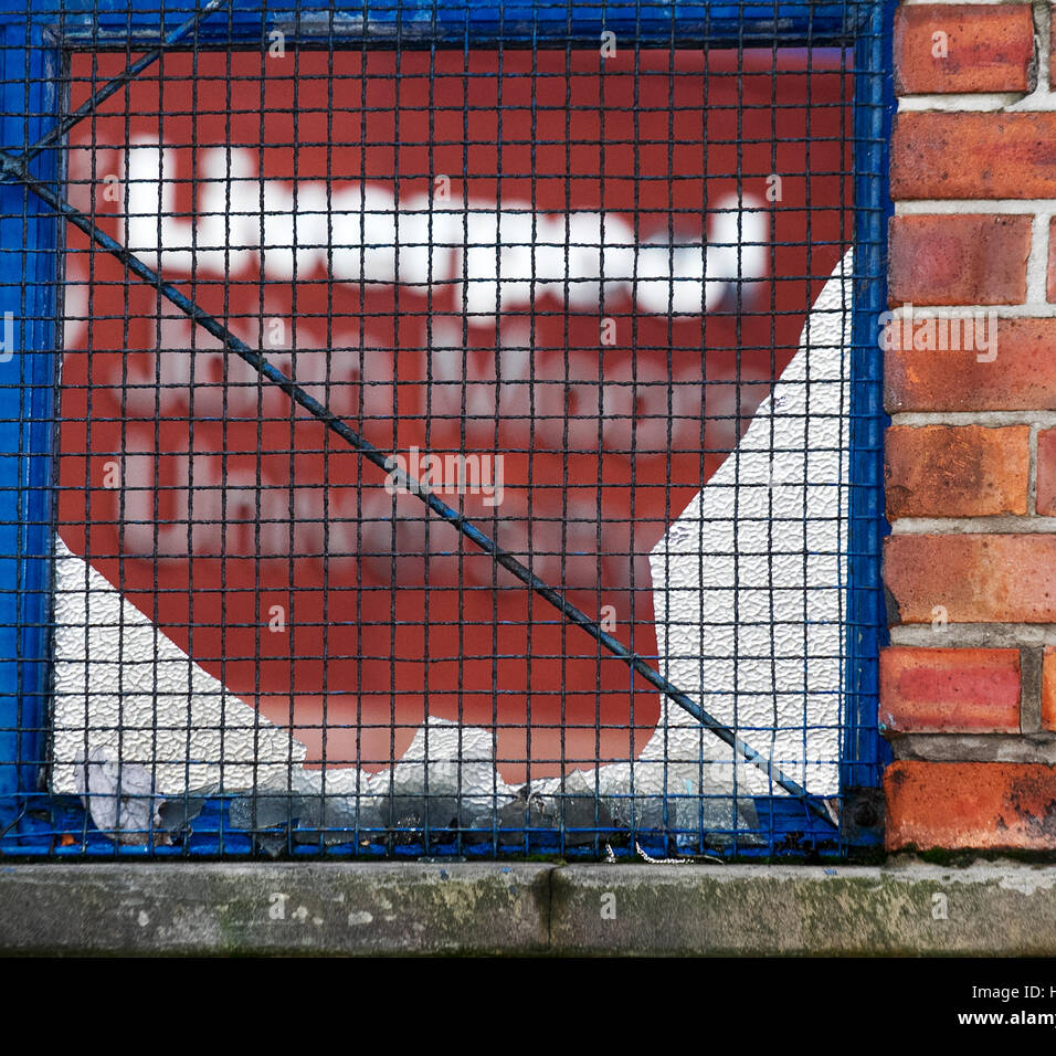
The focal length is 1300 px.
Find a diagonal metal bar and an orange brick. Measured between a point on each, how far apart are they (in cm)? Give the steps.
Diagonal metal bar: at (423, 496), depth ≈ 105.0 cm
Orange brick: at (985, 578), depth ≈ 96.5 cm
Offset across the image ≈ 42.4 cm
Depth offset = 105.0 − 96.5 = 8.5 cm
Total distance = √(offset across the image² + depth offset²) = √(42.4² + 8.5²) = 43.2 cm
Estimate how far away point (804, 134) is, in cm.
109.4
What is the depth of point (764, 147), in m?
1.109
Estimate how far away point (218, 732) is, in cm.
111.0
